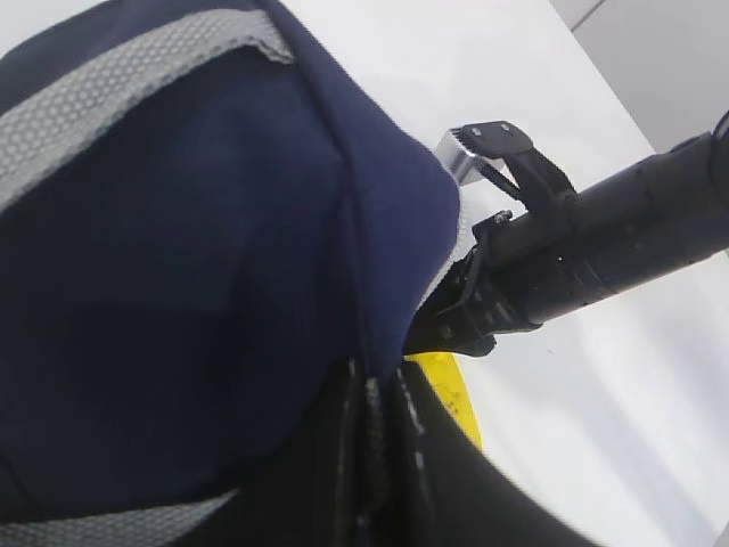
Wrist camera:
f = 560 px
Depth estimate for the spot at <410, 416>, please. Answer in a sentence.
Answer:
The estimated depth of the spot at <410, 416> from the camera is 9.2 cm.
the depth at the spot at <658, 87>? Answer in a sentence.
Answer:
The camera depth at the spot at <658, 87> is 75.5 cm.
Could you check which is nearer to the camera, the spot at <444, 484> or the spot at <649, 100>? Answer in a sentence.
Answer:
From the camera's viewpoint, the closer of the spot at <444, 484> and the spot at <649, 100> is the spot at <444, 484>.
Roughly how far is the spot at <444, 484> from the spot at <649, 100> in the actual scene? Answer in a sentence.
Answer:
The Euclidean distance from the spot at <444, 484> to the spot at <649, 100> measures 82.1 cm.
